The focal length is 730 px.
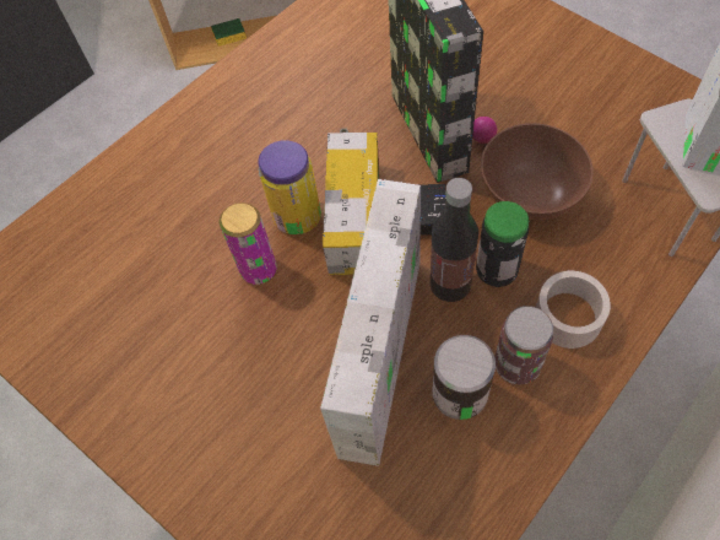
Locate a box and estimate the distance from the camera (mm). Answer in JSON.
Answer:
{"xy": [374, 325], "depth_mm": 805}

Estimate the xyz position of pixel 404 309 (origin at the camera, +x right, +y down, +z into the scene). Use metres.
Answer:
(0.056, 0.051, 0.931)

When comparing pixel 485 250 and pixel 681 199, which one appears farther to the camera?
pixel 681 199

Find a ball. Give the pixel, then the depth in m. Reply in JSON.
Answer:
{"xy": [483, 129], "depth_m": 1.132}

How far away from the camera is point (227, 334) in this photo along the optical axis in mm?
1029

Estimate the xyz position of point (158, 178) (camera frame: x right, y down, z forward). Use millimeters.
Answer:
(-309, -141, 1170)

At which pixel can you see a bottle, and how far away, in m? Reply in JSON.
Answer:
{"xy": [454, 244], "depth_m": 0.904}

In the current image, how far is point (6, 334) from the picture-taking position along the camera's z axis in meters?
1.05

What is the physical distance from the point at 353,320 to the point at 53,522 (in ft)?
4.04

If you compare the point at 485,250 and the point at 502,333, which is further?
the point at 485,250

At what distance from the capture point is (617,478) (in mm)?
1652

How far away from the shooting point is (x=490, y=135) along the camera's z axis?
1137 mm

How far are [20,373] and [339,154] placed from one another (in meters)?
0.52

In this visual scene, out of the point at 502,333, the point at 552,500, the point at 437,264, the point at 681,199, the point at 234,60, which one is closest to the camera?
the point at 502,333

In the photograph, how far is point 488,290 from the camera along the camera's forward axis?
3.397 feet

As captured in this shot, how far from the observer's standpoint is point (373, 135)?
108.6cm

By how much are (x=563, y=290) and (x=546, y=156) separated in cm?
23.0

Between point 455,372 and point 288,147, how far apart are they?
384mm

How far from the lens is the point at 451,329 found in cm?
100.9

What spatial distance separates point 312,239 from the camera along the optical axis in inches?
43.17

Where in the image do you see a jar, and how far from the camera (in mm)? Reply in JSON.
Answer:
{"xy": [524, 345], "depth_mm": 864}
